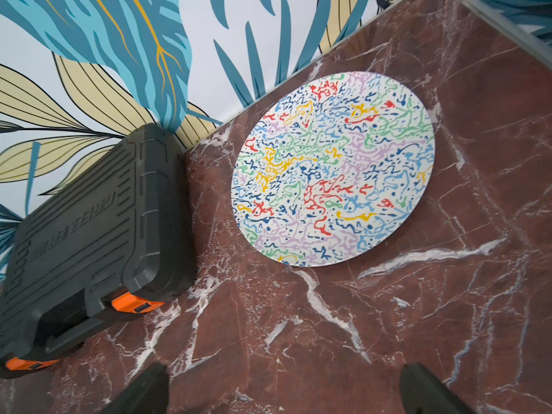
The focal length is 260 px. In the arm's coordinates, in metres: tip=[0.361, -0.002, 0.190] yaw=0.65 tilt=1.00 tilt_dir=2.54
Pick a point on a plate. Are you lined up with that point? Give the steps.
Plate: pixel (332, 168)
Going straight down, the gripper lands at: (367, 370)
Gap right in the image ≈ -0.014 m
Gap up in the image ≈ 0.209 m
Image right, in the arm's axes = (cos(yaw), sin(yaw)) = (cos(0.65), sin(0.65)) = (0.796, 0.605)
Image up, in the arm's axes = (-sin(yaw), cos(yaw)) = (-0.605, 0.796)
Move = gap right · image right + gap up · image up = -0.014 · (0.796, 0.605) + 0.209 · (-0.605, 0.796) = (-0.138, 0.158) m
Goal = tip + move = (0.361, -0.002) + (-0.138, 0.158) = (0.223, 0.156) m
Distance to move = √((-0.138)² + 0.158²) = 0.210 m
Lined up (within 0.02 m)? 0.210 ≥ 0.02, so no
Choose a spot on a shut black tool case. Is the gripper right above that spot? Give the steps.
Shut black tool case: pixel (91, 248)
Going straight down, the gripper lands at: (367, 370)
Gap right in the image ≈ -0.348 m
Gap up in the image ≈ 0.137 m
Image right, in the arm's axes = (cos(yaw), sin(yaw)) = (cos(0.65), sin(0.65)) = (0.796, 0.605)
Image up, in the arm's axes = (-sin(yaw), cos(yaw)) = (-0.605, 0.796)
Move = gap right · image right + gap up · image up = -0.348 · (0.796, 0.605) + 0.137 · (-0.605, 0.796) = (-0.360, -0.101) m
Goal = tip + move = (0.361, -0.002) + (-0.360, -0.101) = (0.001, -0.103) m
Distance to move = √((-0.360)² + (-0.101)²) = 0.374 m
Lined up (within 0.02 m)? 0.374 ≥ 0.02, so no
